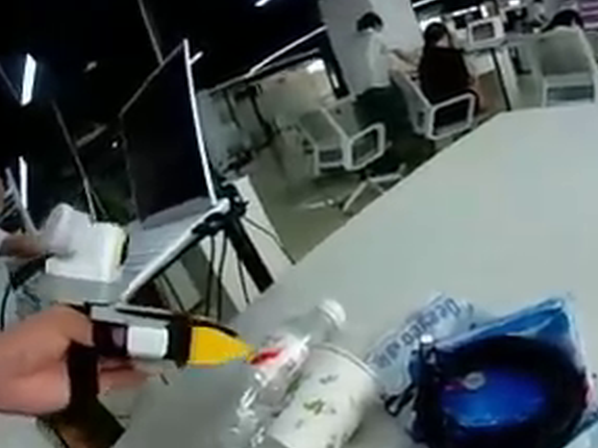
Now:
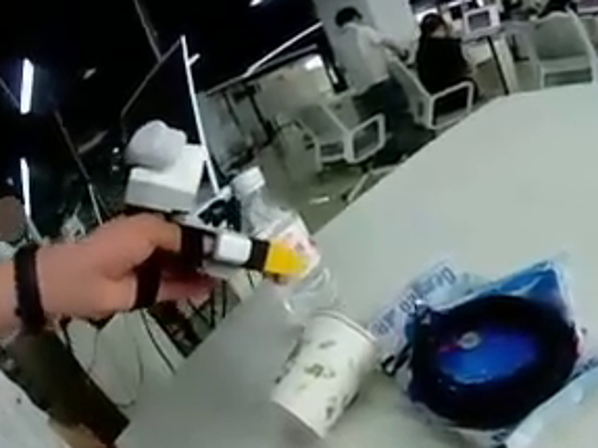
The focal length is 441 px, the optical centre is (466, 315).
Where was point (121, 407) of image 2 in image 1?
[116, 415]
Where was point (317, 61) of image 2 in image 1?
[319, 65]
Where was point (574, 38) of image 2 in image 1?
[577, 53]
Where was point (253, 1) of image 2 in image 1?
[257, 2]
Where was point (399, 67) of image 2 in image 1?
[400, 75]
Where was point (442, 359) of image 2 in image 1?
[447, 400]
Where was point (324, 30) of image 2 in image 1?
[327, 34]
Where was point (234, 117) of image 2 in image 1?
[234, 117]
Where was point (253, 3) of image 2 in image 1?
[257, 4]
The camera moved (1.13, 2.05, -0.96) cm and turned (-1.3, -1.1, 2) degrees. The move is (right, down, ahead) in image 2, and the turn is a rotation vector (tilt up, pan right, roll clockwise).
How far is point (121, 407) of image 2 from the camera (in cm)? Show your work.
Same point in image 1: (116, 415)
Lens distortion: too large to triangulate
Depth by eye ≈ 138.3 cm
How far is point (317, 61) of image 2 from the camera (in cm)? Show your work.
Same point in image 1: (319, 65)
Lens distortion: too large to triangulate
Depth by eye ≈ 448.5 cm
